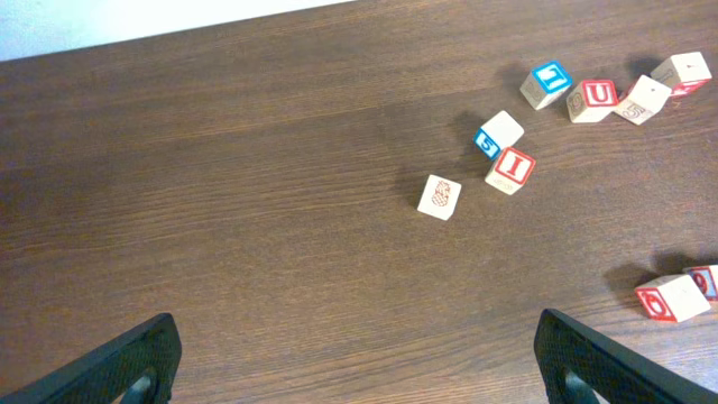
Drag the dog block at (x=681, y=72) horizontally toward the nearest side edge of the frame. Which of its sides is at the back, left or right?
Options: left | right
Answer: left
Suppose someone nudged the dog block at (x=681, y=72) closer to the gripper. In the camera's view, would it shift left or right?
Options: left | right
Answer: left
